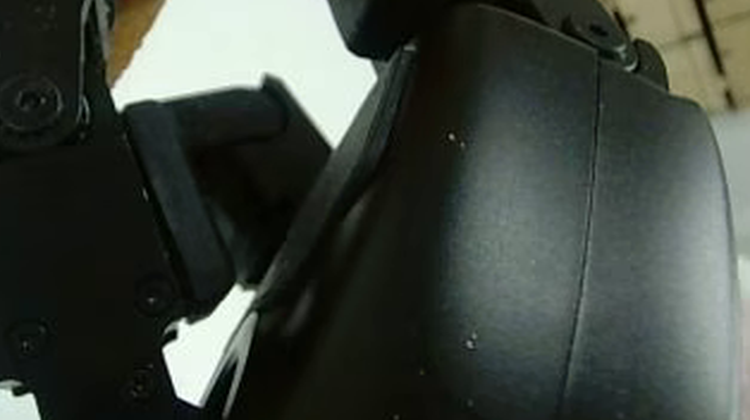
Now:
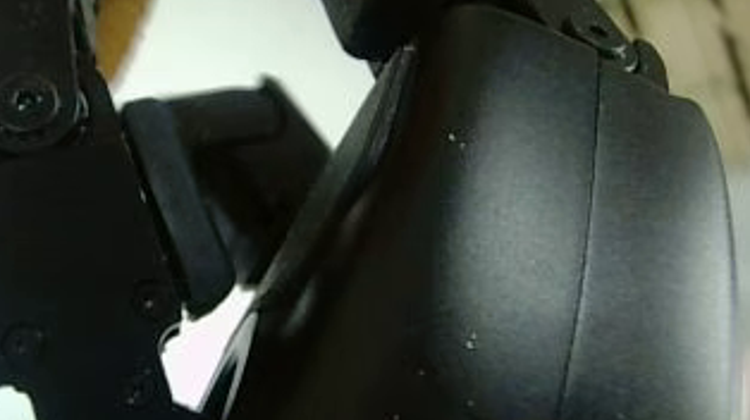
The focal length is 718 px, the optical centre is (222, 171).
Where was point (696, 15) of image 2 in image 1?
out of view
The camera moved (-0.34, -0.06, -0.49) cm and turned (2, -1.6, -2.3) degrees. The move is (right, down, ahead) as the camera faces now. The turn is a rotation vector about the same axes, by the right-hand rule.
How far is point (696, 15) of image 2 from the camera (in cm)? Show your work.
In image 1: out of view, so can't triangulate
Depth: about 269.5 cm
